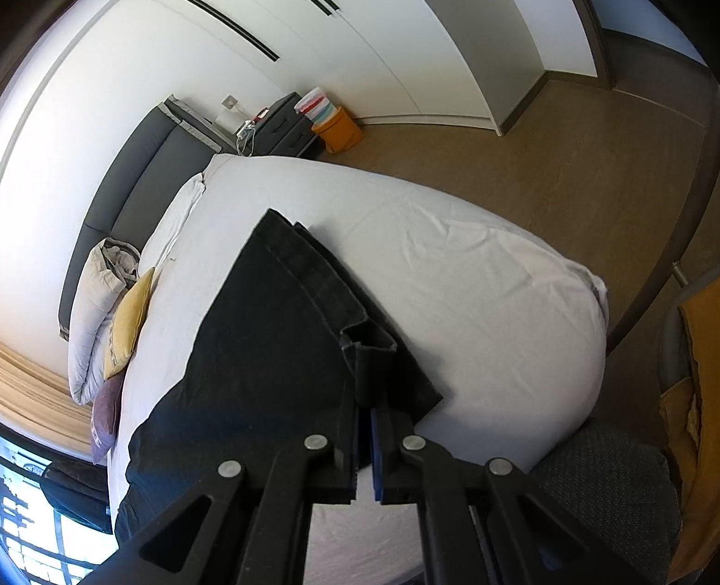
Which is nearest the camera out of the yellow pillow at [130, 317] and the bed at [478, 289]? bed
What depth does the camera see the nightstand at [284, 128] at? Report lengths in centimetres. 150.3
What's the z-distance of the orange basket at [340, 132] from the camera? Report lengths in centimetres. 148.1
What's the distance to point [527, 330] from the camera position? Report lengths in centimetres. 10.6
